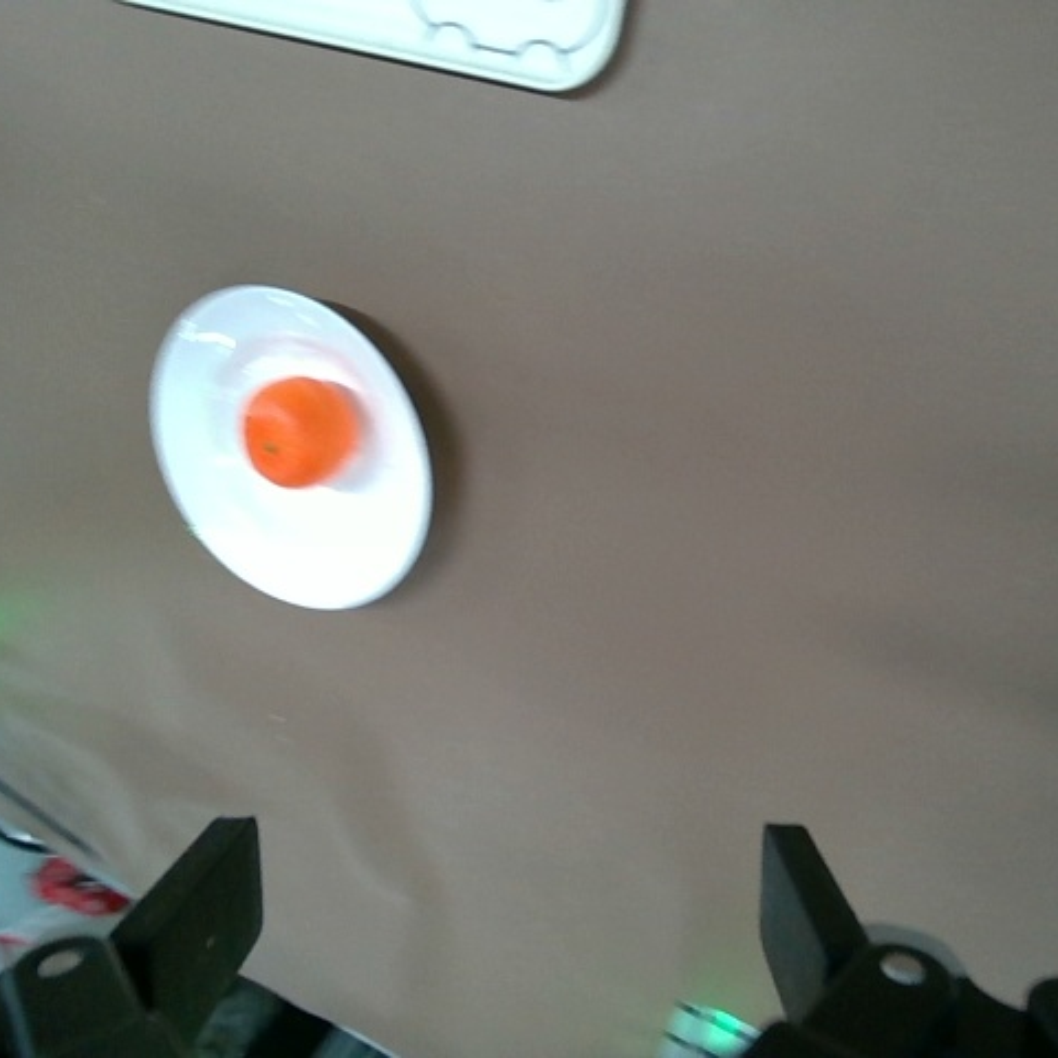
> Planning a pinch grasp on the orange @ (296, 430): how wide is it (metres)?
Measured across, the orange @ (296, 430) comes to 0.080 metres.
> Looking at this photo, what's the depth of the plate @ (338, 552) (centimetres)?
The plate @ (338, 552) appears at a camera distance of 61.2 centimetres.
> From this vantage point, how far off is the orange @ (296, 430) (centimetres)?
The range from the camera to the orange @ (296, 430) is 53.3 centimetres.
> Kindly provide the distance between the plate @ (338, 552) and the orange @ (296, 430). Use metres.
From the plate @ (338, 552) to the orange @ (296, 430) it is 0.111 metres.
